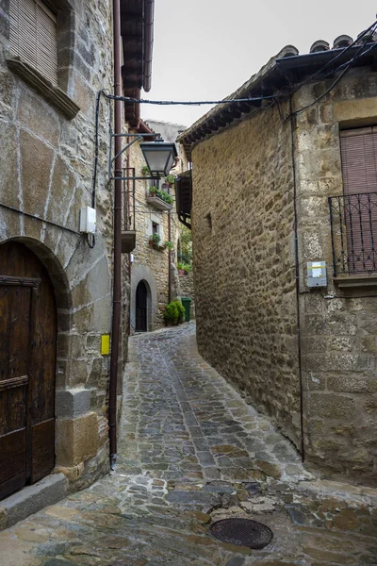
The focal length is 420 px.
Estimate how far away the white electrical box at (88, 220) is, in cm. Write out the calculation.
Edge pixels: (88, 206), (87, 234)
Physical span ≈ 26.9 cm
Span in pixels = √((88 - 87)² + (234 - 206)²) = 28 px
Depth = focal length × physical span / span in pixels = 420 × 26.9 / 28 = 403.5 cm
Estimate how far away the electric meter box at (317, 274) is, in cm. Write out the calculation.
Edge pixels: (316, 261), (316, 287)
Physical span ≈ 29.6 cm
Span in pixels = 287 - 261 = 26 px
Depth = focal length × physical span / span in pixels = 420 × 29.6 / 26 = 478.2 cm
